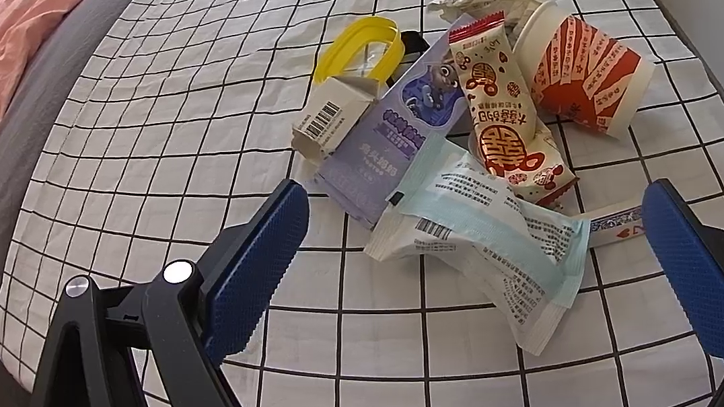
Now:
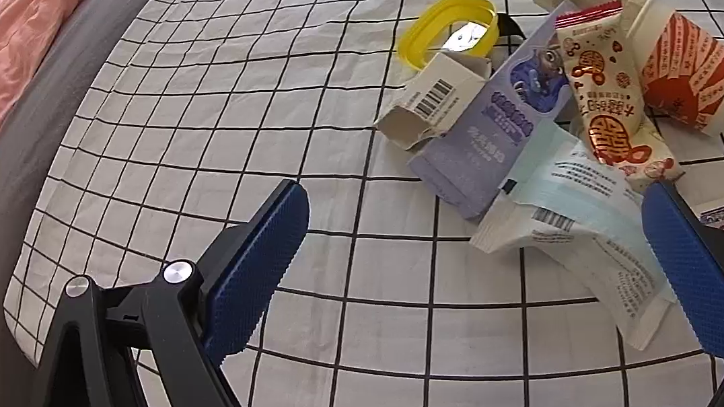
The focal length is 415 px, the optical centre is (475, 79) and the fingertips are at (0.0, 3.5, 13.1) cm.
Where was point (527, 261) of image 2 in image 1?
[427, 269]
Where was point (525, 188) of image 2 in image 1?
[412, 199]
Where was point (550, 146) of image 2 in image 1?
[437, 158]
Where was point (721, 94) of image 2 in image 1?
[618, 96]
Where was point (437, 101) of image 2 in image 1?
[324, 122]
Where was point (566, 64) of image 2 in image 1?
[460, 77]
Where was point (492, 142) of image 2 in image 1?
[384, 157]
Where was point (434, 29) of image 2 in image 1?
[349, 51]
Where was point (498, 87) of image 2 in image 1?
[390, 105]
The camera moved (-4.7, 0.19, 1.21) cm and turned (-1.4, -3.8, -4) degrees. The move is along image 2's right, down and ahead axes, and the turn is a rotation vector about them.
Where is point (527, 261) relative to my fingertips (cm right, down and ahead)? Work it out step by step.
Same point in image 1: (427, 269)
Lens distortion: too large to triangulate
Estimated depth ≈ 20.2 cm
Right of the camera ≈ 2.7 cm
Down from the camera ≈ 9.6 cm
Offset = (right, down, depth) − fingertips = (2.7, 9.6, 20.2) − (0.0, 3.5, 13.1) = (2.7, 6.1, 7.1) cm
If I closed now, would that point be between the fingertips? no
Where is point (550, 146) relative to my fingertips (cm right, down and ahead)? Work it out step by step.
Same point in image 1: (437, 158)
Lens distortion: small
Without the rotation = (437, 158) rotated by (1.4, 3.8, 4) degrees = (460, 145)
Parallax in x = 460 − 550 = -90 px
Pixels from centre = 460 − 475 = -15 px
Depth = (focal length × move right − pixels from centre × move ahead) / parallax = (415 × (-4.7) − (-15) × 1.21) / (-90) = (-1950.5 − (-18.15)) / (-90) = -1932.35 / (-90) = 21.5 cm
Right of the camera = (x − centre x) × depth / focal length = (550 − 475) × 21.5 / 415 = 3.9 cm
Down from the camera = (y − centre y) × depth / focal length = (146 − 79) × 21.5 / 415 = 3.5 cm
Offset = (right, down, depth) − fingertips = (3.9, 3.5, 21.5) − (0.0, 3.5, 13.1) = (3.9, 0.0, 8.4) cm
If I closed now, would that point be between the fingertips? no
